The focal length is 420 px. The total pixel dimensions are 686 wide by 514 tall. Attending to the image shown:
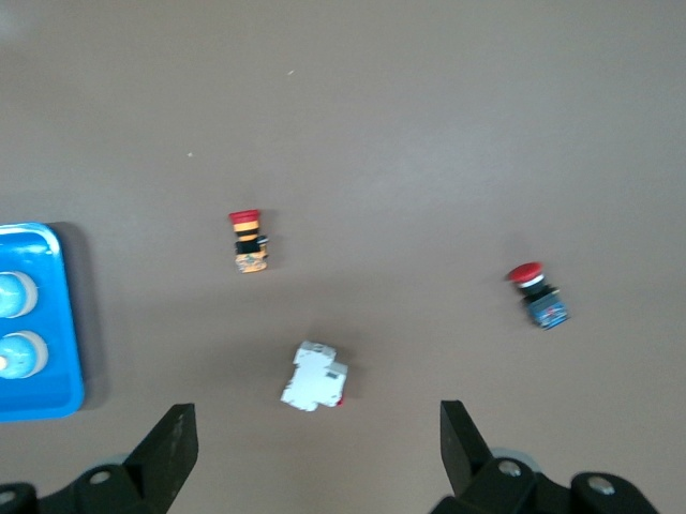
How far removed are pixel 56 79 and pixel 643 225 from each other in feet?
2.543

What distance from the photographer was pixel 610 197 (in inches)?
19.98

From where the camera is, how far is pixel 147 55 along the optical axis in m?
0.530

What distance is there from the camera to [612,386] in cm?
53.0

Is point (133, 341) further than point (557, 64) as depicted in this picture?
Yes

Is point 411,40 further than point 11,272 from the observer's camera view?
No

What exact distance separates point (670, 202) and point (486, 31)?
12.13 inches

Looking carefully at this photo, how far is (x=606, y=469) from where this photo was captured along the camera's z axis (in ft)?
1.775

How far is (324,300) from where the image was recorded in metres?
0.545

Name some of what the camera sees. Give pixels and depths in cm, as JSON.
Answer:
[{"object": "bells", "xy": [13, 295], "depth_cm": 54.1}, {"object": "breaker", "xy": [314, 378], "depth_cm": 51.9}]

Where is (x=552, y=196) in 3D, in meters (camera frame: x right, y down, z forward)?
(0.257, -0.077, 0.512)

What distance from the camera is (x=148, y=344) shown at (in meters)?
0.567

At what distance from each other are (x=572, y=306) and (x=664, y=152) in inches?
8.46

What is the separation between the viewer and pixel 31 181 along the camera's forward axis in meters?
0.556

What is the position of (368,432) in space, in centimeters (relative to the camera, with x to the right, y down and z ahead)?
(3.1, 23.5, 55.9)

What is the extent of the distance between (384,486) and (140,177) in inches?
20.92

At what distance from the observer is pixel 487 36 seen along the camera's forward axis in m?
0.500
